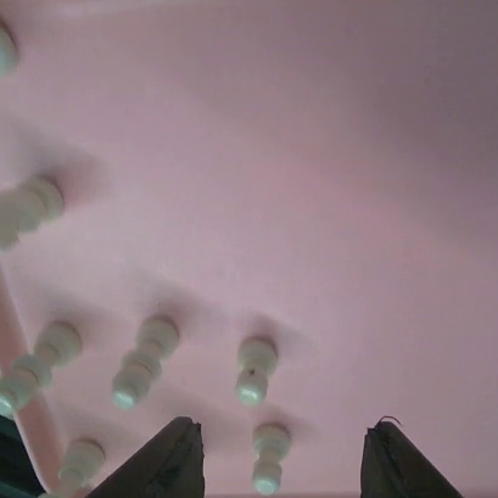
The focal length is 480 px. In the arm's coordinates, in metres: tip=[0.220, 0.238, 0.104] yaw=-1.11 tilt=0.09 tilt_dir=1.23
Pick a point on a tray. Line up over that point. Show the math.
Tray: at (404, 184)
Spot straight below the gripper: (303, 279)
Error right in the image ≈ 0.033 m
Error up in the image ≈ 0.036 m
Image right, in the arm's axes = (cos(yaw), sin(yaw)) = (cos(-1.11), sin(-1.11)) = (0.445, -0.896)
Image up, in the arm's axes = (-sin(yaw), cos(yaw)) = (0.896, 0.445)
Move = error right × image right + error up × image up = 0.033 × (0.445, -0.896) + 0.036 × (0.896, 0.445) = (0.047, -0.014) m
New position = tip + move = (0.220, 0.238) + (0.047, -0.014) = (0.267, 0.224) m
Distance to move = √(0.047² + (-0.014)²) = 0.049 m
Lined up already (within 0.02 m)? 0.049 ≥ 0.02, so no
